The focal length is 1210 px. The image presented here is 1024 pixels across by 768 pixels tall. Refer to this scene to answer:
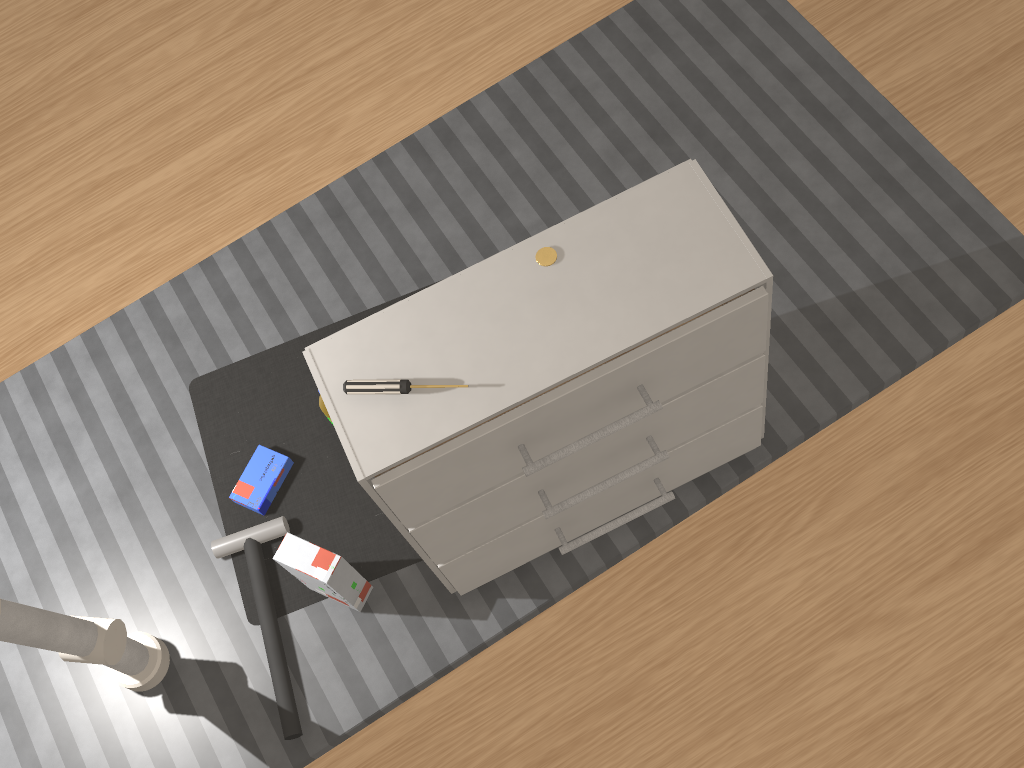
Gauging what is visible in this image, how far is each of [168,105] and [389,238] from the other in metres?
1.37

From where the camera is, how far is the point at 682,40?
2005 millimetres

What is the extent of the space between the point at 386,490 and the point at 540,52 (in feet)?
6.17

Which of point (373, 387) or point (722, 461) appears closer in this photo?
point (373, 387)

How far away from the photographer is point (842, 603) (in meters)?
2.26

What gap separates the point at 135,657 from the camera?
164.2 cm

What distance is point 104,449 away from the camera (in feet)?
6.13

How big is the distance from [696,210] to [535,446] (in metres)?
0.32

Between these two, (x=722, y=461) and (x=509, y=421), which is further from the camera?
(x=722, y=461)

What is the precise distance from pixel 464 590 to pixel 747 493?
90.0 cm

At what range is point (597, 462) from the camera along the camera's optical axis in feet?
4.84

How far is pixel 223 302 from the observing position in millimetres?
1944

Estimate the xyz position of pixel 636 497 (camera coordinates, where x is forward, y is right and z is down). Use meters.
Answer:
(1.642, 0.169, 0.154)

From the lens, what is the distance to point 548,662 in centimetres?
231.1

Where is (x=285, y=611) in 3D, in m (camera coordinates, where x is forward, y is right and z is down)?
(1.711, -0.320, 0.322)

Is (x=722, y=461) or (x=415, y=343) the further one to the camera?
(x=722, y=461)

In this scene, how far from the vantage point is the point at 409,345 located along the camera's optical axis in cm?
132.0

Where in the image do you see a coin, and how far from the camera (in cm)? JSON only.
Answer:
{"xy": [546, 256], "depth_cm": 133.5}
